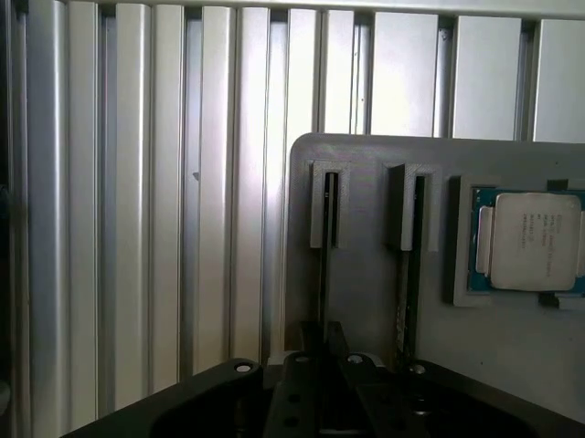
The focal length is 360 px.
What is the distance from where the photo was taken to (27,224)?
6.73 inches

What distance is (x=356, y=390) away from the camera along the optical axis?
88 millimetres

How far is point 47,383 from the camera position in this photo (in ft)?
0.572

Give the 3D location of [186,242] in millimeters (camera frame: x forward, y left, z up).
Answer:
(175, 52, -9)

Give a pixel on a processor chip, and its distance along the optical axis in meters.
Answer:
(530,242), 0.152 meters

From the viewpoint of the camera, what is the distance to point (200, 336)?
176 millimetres

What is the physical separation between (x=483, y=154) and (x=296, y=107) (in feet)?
0.291

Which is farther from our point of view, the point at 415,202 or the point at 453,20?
the point at 453,20

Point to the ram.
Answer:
(324, 274)

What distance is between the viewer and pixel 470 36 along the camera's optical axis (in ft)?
0.554

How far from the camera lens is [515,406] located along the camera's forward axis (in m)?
0.081

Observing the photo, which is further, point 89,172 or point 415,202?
point 89,172

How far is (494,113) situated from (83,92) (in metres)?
0.196

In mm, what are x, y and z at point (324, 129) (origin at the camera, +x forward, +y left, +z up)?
(171, -15, 45)

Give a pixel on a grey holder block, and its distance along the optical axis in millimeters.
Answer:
[366,301], 166 millimeters

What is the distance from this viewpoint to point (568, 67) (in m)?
0.170

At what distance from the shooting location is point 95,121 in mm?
170

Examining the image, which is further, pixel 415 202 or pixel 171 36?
pixel 171 36

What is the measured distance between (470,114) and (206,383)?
0.162m
